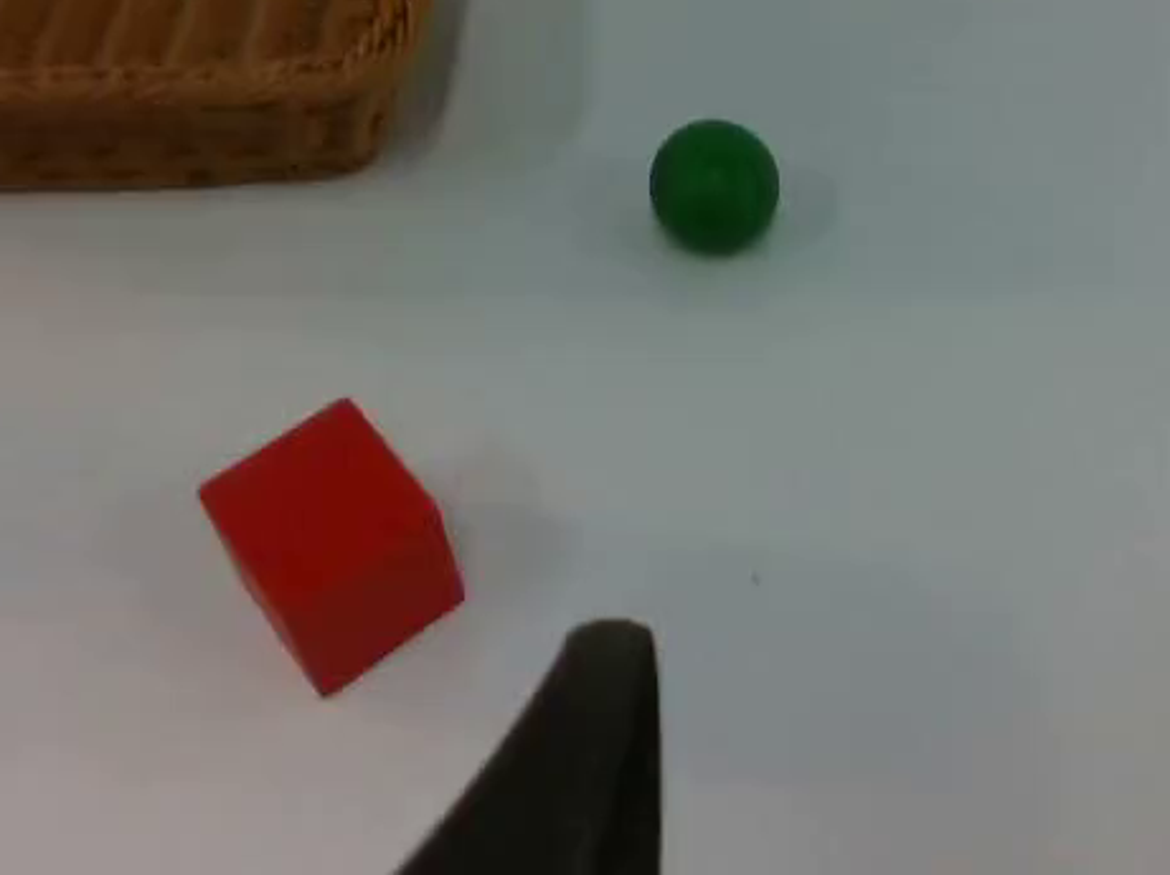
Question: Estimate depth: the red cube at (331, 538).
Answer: 40.4 cm

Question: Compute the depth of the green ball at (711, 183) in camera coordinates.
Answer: 50.3 cm

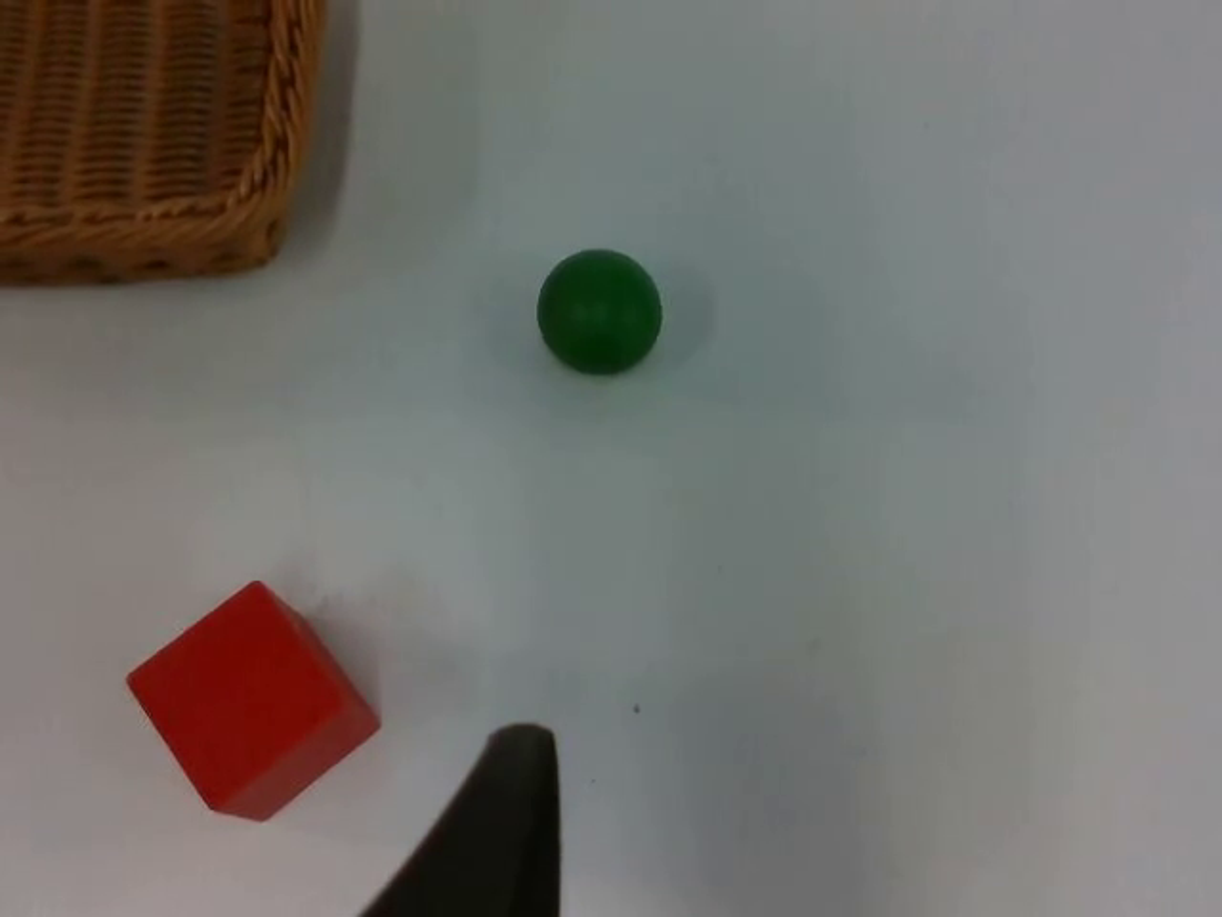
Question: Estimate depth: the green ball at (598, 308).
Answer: 39.5 cm

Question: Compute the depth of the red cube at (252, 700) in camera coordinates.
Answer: 33.9 cm

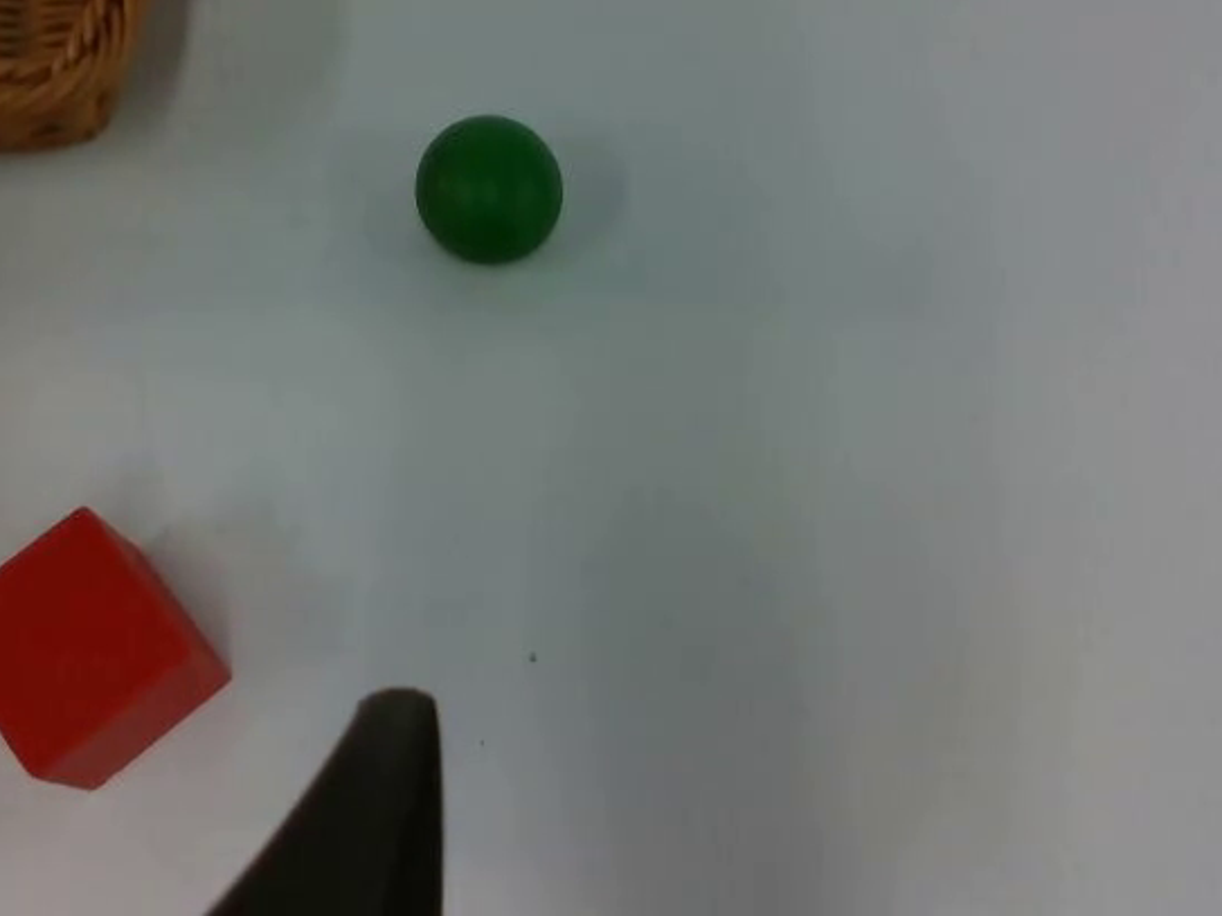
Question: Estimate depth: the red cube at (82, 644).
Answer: 34.1 cm

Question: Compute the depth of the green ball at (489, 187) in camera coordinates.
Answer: 39.6 cm

